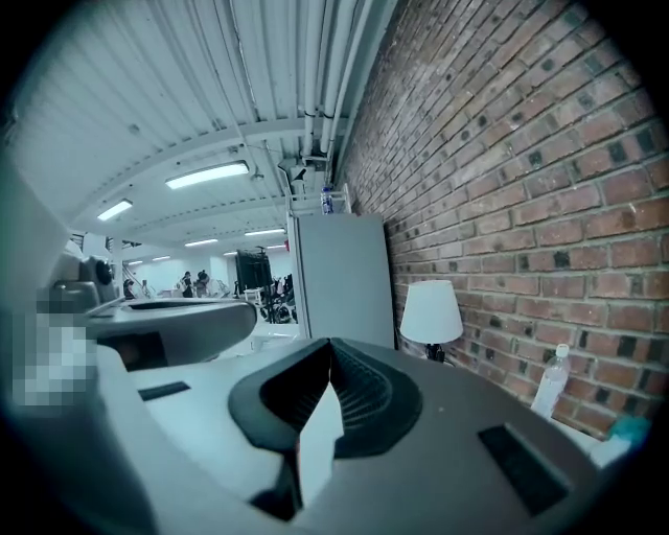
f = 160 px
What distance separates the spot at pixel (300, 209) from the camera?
around 157.4 cm

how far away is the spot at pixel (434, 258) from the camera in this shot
around 59.8 cm

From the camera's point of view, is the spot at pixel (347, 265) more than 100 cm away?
nope

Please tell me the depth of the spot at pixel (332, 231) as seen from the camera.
around 83.9 cm

